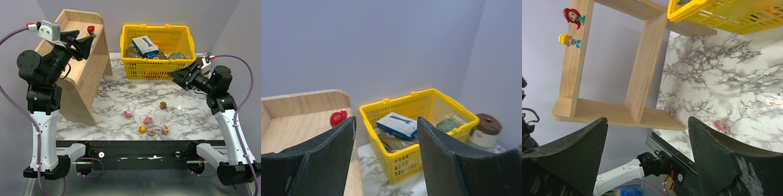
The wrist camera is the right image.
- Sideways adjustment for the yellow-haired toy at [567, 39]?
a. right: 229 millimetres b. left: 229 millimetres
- b
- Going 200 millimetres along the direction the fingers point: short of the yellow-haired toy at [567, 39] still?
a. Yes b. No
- a
